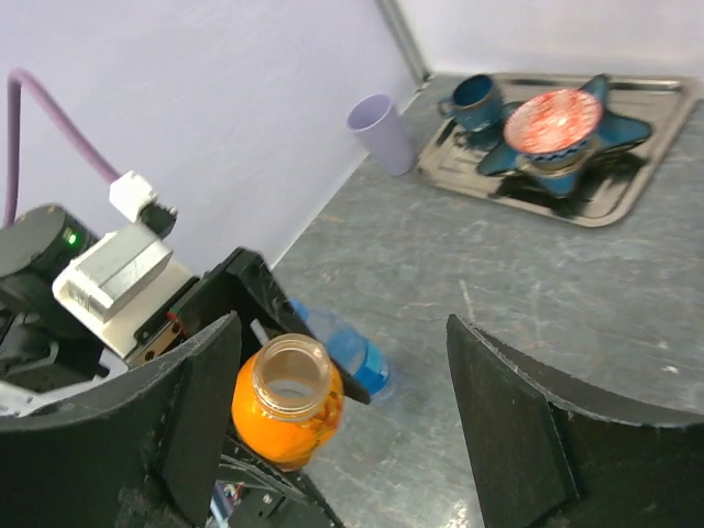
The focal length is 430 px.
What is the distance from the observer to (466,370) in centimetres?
12.5

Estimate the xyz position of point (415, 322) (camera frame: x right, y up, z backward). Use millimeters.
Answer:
(90, -80, -596)

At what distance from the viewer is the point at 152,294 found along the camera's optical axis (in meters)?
0.24

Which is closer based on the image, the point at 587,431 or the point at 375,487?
the point at 587,431

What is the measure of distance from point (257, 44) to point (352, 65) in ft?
0.67

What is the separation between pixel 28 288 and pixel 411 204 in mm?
570

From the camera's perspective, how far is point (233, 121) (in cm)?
74.7

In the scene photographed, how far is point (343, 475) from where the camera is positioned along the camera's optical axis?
53.1cm

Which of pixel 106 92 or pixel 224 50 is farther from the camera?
pixel 224 50

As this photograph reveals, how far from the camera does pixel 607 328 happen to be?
467mm

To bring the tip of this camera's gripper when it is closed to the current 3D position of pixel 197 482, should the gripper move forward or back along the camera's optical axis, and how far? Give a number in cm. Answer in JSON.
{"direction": "back", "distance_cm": 4.4}

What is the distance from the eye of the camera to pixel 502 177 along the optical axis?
64.7cm

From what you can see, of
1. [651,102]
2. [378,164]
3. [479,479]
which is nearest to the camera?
[479,479]

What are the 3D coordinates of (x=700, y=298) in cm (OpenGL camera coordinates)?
(36.0, -3.5, -43.7)

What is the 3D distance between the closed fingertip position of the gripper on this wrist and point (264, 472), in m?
0.13

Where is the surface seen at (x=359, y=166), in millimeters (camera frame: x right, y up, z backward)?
(18, 194, -852)

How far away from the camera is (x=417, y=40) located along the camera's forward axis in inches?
34.60

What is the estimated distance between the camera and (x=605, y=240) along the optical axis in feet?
1.71

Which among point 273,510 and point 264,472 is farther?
point 273,510

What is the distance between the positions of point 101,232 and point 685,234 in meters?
0.80

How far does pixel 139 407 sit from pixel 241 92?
2.453ft

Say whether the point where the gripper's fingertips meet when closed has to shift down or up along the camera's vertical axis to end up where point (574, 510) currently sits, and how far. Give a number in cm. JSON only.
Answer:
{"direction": "down", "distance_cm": 1.9}

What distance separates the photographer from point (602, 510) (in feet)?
0.21

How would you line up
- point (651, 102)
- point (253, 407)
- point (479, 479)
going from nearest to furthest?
point (479, 479) < point (253, 407) < point (651, 102)

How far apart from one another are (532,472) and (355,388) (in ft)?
0.68

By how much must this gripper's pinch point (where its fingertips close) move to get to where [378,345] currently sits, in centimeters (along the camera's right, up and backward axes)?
(4.3, -9.4, -45.8)

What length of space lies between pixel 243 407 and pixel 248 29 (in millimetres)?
674
